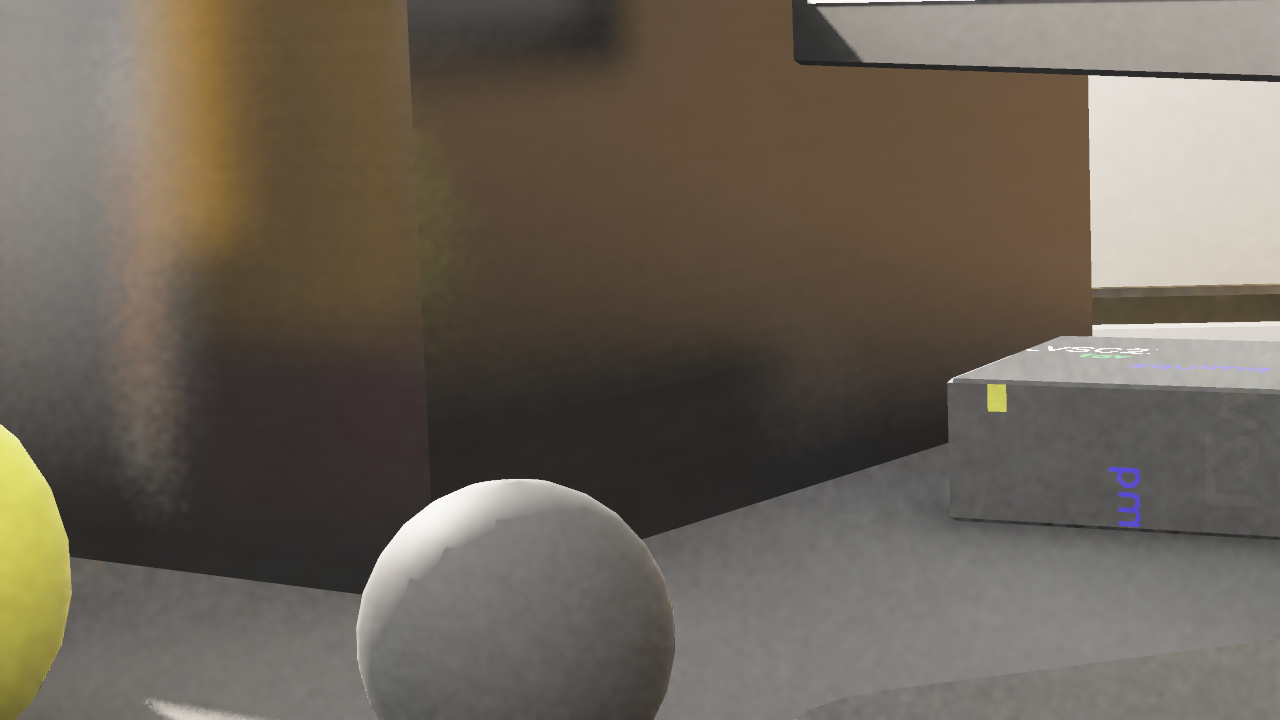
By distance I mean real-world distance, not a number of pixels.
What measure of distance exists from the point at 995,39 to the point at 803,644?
10.5 centimetres

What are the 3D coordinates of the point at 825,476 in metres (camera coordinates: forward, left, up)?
(0.595, -0.040, -0.025)

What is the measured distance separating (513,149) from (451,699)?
0.565 ft

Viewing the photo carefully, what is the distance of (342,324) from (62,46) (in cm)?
8.5

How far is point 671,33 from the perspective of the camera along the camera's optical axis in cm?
54.1

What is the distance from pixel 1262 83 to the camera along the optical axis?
4.970 feet

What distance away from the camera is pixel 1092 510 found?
1.747 feet

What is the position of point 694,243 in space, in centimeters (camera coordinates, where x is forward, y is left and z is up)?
(55.0, -1.1, 2.3)

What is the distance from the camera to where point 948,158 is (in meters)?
0.63

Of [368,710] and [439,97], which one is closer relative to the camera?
[368,710]

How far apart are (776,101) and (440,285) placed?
0.375ft

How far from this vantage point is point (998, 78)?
65.0cm

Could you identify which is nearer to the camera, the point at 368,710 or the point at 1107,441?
the point at 368,710

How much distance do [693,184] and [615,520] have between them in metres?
0.19

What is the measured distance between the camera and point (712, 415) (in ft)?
1.83

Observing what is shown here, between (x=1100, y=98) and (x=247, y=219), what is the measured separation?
3.551 ft

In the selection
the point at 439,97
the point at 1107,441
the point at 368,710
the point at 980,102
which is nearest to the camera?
the point at 368,710

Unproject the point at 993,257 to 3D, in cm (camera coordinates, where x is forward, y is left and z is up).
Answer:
(65.2, -8.4, 2.4)

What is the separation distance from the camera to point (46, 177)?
0.54 m

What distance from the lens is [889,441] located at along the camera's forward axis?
0.62m

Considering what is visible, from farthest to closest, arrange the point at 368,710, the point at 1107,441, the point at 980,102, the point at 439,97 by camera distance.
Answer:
the point at 980,102 → the point at 1107,441 → the point at 439,97 → the point at 368,710

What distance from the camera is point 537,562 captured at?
0.35 m

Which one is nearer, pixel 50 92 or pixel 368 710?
pixel 368 710
